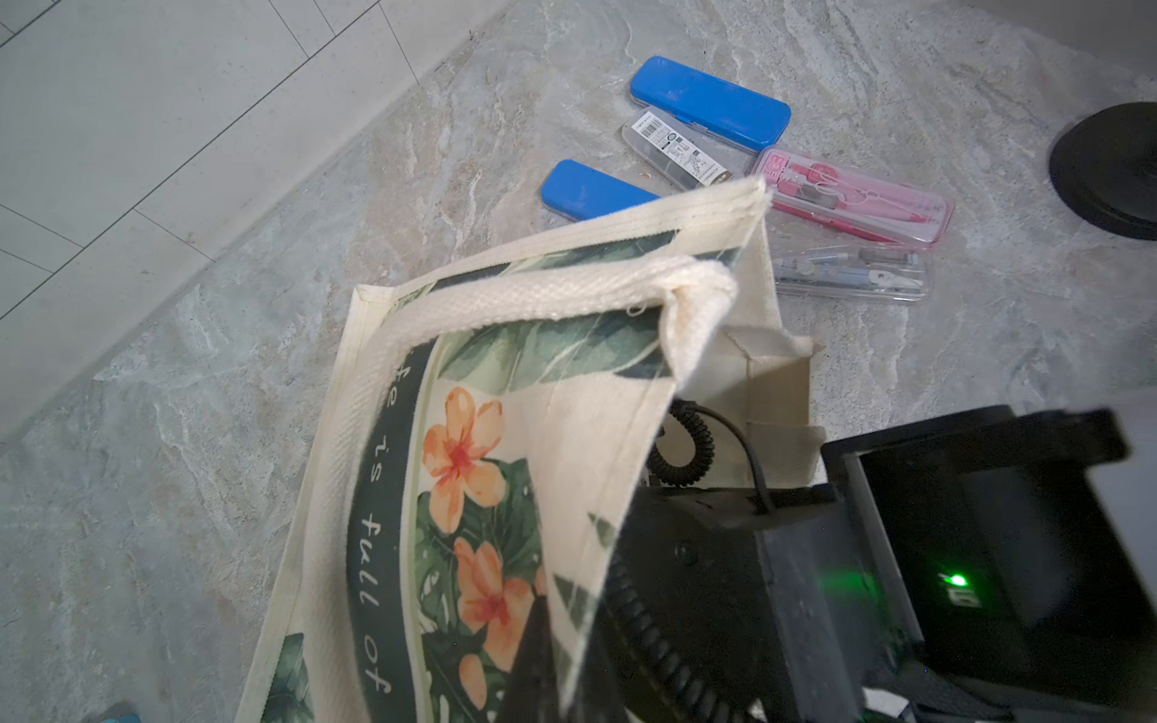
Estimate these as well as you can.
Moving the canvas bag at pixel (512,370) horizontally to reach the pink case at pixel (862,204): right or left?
right
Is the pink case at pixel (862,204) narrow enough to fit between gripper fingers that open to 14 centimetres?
yep
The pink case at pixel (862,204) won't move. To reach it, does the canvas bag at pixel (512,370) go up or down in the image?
up
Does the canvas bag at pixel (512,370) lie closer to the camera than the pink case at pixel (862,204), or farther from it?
closer
